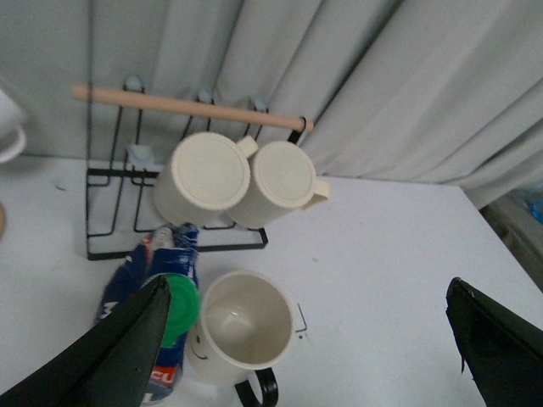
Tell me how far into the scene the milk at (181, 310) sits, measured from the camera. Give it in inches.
I'd estimate 6.9 in.
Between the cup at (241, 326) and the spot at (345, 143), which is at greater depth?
It would be the spot at (345, 143).
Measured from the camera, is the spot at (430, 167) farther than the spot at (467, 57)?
yep
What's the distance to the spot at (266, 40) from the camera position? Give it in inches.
The depth is 13.7 in.
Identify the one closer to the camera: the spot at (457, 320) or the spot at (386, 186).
The spot at (457, 320), by the look of it.
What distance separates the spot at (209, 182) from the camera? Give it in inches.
The camera is 11.6 in from the spot at (209, 182).
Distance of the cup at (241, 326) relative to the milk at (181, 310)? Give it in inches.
They're about 8.8 in apart.
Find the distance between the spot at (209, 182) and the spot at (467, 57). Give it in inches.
About 15.1 in.
